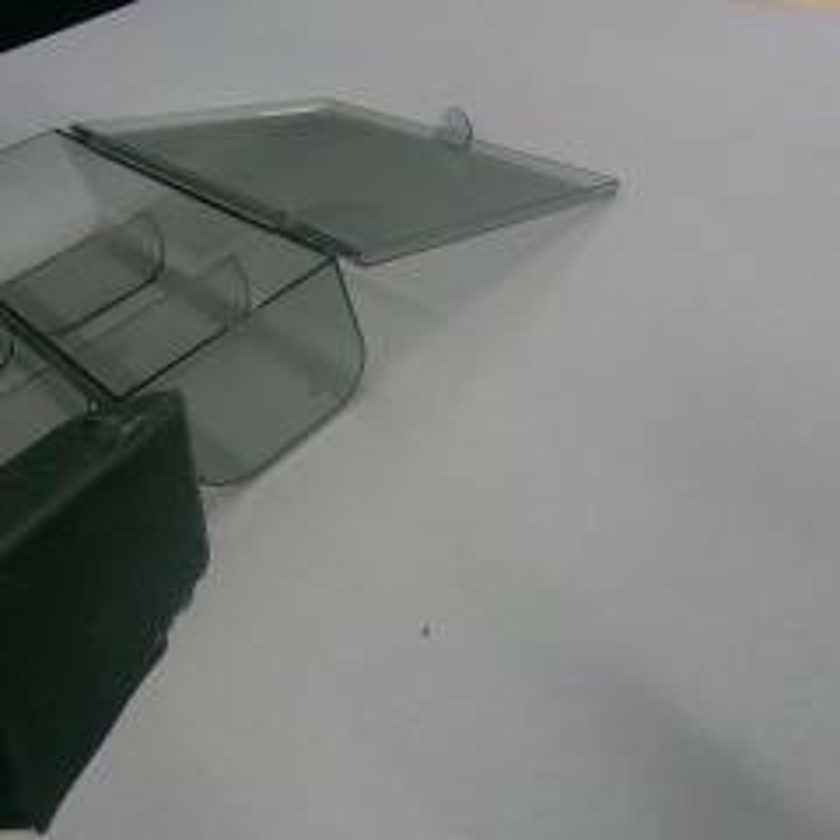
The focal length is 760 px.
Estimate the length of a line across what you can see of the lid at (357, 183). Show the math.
Physical size ~ 15.4 cm
Edges: (131, 164), (574, 203)
Apparent size = sqrt((574 - 131)**2 + (203 - 164)**2) = 445 px
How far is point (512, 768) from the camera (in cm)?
14.6
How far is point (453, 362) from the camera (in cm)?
23.2
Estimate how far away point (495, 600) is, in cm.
17.2
